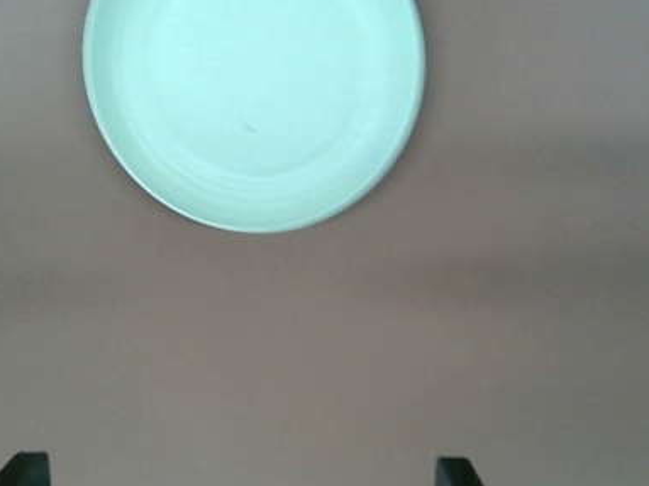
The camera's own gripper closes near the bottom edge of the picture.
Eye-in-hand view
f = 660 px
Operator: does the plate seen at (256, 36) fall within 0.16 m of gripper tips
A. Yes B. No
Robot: B.
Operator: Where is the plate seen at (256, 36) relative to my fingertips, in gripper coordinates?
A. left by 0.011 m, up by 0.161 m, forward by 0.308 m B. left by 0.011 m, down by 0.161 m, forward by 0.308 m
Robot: A.
